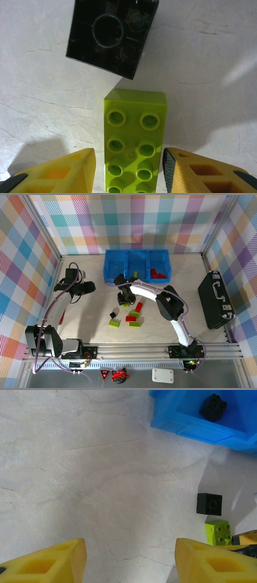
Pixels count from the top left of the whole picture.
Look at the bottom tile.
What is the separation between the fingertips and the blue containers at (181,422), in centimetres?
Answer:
It's 18.4 cm.
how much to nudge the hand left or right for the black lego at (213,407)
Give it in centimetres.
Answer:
Roughly 13.5 cm to the right for the black lego at (213,407).
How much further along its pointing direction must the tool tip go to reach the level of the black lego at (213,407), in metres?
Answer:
0.239 m more.
